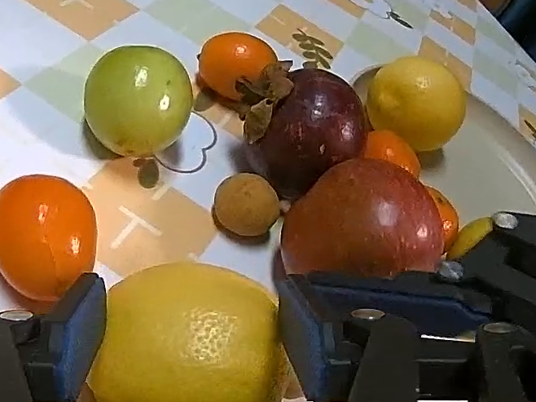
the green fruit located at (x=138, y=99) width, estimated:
2 inches
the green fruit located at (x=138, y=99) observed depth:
10 inches
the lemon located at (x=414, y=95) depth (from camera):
13 inches
